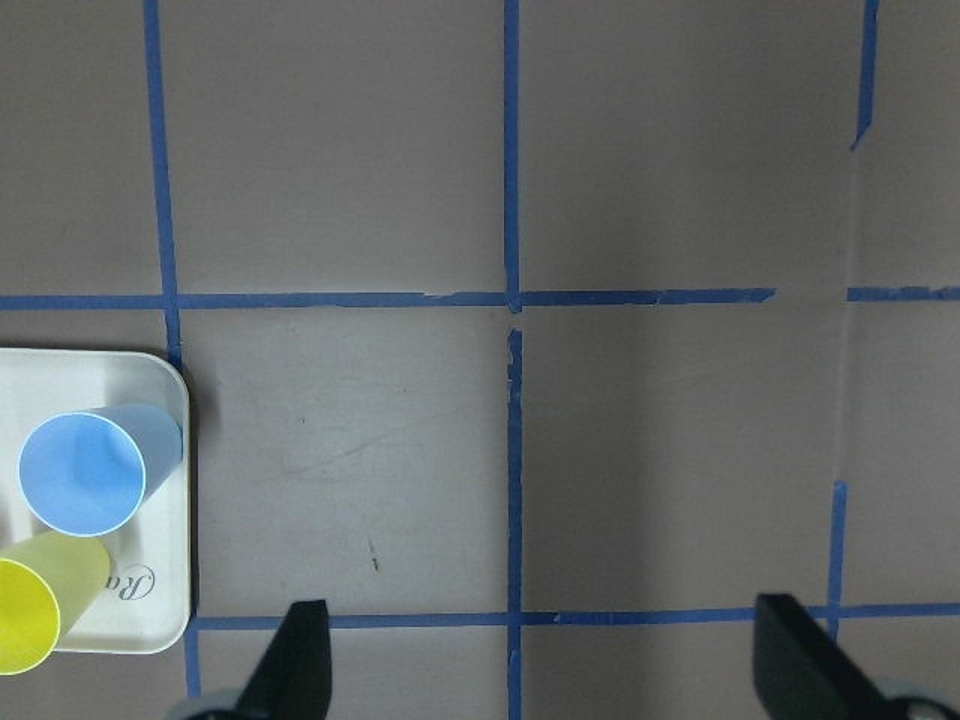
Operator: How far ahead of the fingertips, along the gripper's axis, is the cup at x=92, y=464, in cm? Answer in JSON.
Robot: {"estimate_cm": 30.8}
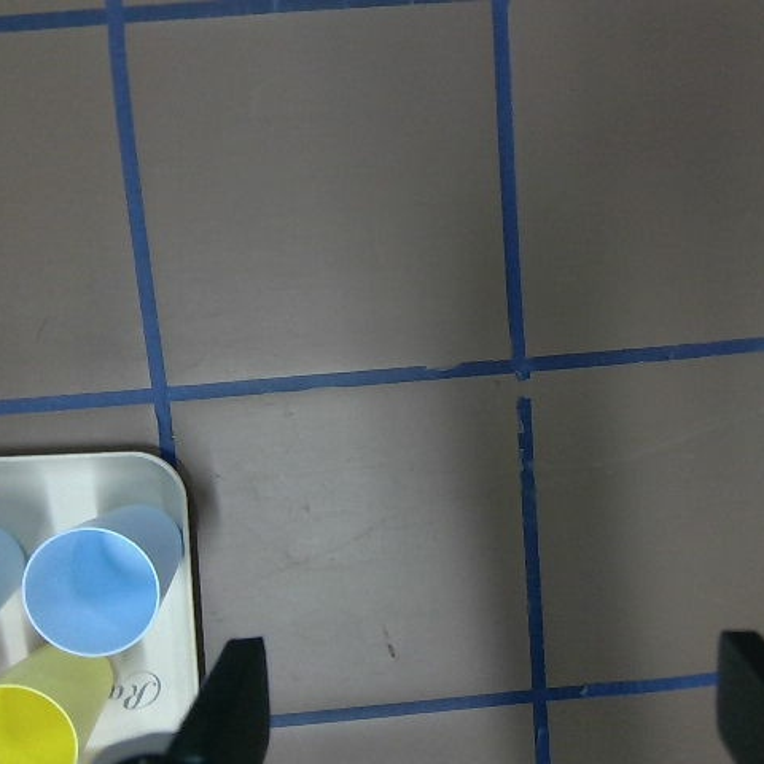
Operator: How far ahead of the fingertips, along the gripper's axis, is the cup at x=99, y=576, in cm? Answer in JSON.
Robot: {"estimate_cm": 30.8}
